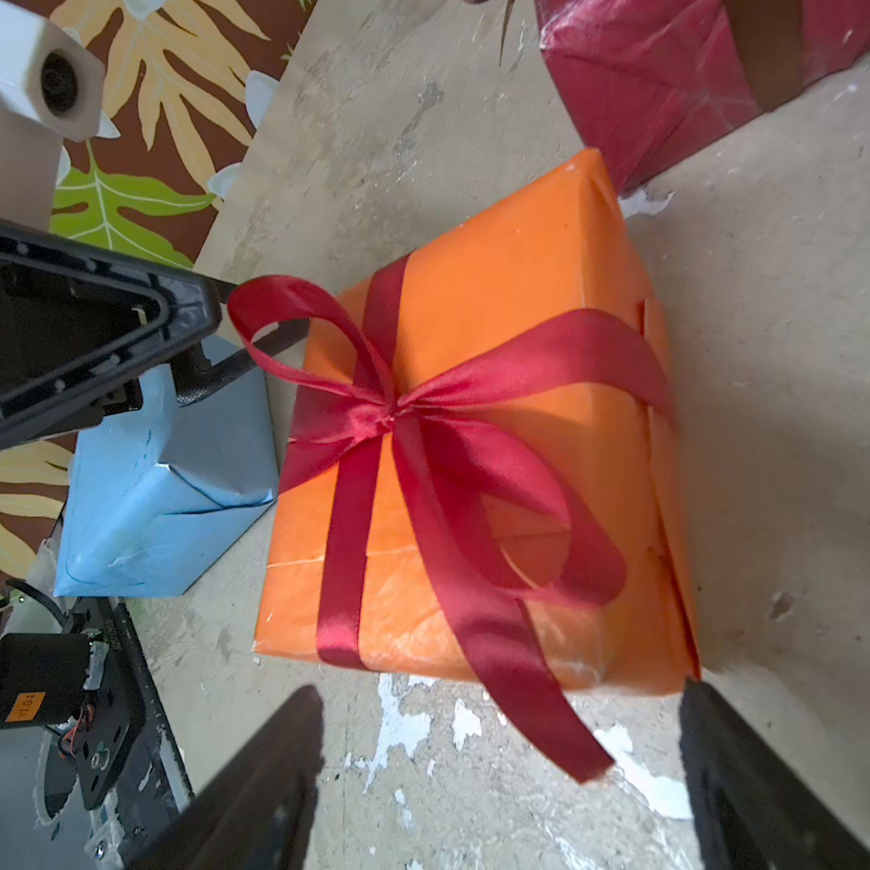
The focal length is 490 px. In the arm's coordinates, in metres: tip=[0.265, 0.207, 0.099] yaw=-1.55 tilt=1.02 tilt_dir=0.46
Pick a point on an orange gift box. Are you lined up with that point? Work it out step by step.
Orange gift box: at (542, 258)
Spot straight below the gripper: (542, 707)
Offset right in the image: about 0.008 m
Offset up in the image: about 0.107 m
Image right, in the arm's axes = (cos(yaw), sin(yaw)) = (cos(-1.55), sin(-1.55)) = (0.021, -1.000)
Image up, in the arm's axes = (-sin(yaw), cos(yaw)) = (1.000, 0.021)
Move = offset right * image right + offset up * image up = 0.008 * (0.021, -1.000) + 0.107 * (1.000, 0.021) = (0.107, -0.006) m
New position = tip + move = (0.265, 0.207) + (0.107, -0.006) = (0.372, 0.201) m
Distance to move = sqrt(0.107^2 + (-0.006)^2) = 0.107 m
Lined up (within 0.02 m)? 0.107 >= 0.02, so no
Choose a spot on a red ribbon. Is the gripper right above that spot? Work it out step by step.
Red ribbon: at (460, 460)
Spot straight below the gripper: (542, 707)
Offset right in the image: about -0.018 m
Offset up in the image: about 0.054 m
Image right, in the arm's axes = (cos(yaw), sin(yaw)) = (cos(-1.55), sin(-1.55)) = (0.021, -1.000)
Image up, in the arm's axes = (-sin(yaw), cos(yaw)) = (1.000, 0.021)
Move = offset right * image right + offset up * image up = -0.018 * (0.021, -1.000) + 0.054 * (1.000, 0.021) = (0.054, 0.019) m
New position = tip + move = (0.265, 0.207) + (0.054, 0.019) = (0.319, 0.226) m
Distance to move = sqrt(0.054^2 + 0.019^2) = 0.057 m
Lined up (within 0.02 m)? 0.057 >= 0.02, so no
